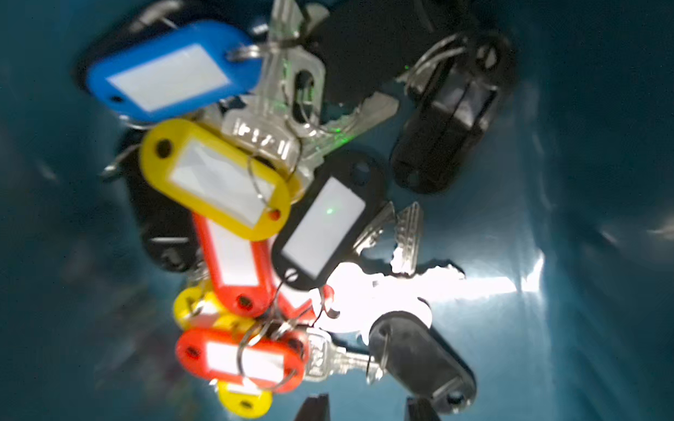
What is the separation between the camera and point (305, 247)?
0.404ft

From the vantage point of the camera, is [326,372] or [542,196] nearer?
[542,196]

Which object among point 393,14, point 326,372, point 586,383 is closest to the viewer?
point 393,14

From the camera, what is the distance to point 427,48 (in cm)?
9.5

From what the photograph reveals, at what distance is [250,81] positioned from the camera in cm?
10.6

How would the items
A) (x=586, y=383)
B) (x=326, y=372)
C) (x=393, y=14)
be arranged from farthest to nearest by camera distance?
1. (x=326, y=372)
2. (x=586, y=383)
3. (x=393, y=14)

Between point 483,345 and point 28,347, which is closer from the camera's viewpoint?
point 28,347

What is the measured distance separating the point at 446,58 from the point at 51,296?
12.2 cm

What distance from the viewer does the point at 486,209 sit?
0.113 m

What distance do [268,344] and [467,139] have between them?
9.7cm

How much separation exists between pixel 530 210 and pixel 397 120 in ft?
0.163

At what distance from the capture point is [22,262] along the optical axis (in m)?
0.102

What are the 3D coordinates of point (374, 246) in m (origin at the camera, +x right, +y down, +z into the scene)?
(0.013, 0.011, 0.125)

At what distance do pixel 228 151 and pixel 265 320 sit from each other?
0.060 metres

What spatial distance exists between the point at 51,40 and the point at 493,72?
10.7cm

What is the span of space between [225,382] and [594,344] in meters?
0.132

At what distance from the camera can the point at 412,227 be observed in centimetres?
11.8

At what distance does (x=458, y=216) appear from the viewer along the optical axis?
0.116 m

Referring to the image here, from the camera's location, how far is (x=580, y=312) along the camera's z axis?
0.111 meters

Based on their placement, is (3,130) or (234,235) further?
(234,235)

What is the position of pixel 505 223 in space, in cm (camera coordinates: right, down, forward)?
(5.5, 0.4, 11.3)

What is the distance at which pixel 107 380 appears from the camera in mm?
121

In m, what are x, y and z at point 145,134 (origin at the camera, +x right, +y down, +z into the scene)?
(-0.058, -0.022, 0.120)
